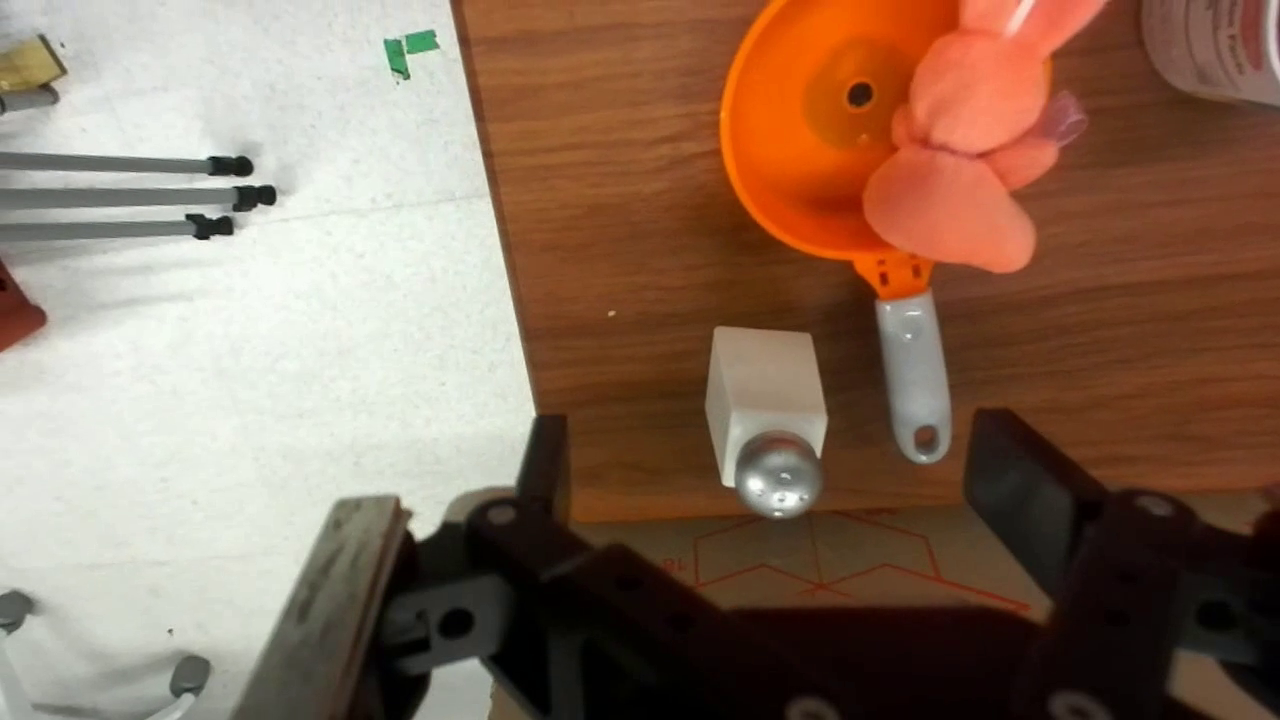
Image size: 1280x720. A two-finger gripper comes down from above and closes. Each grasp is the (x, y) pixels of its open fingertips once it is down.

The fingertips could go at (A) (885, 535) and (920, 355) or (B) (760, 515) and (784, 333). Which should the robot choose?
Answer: B

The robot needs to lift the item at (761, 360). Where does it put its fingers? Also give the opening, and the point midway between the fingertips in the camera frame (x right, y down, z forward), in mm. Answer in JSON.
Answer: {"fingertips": [[681, 442], [859, 415]], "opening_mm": 57, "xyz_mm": [41, 22, 233]}

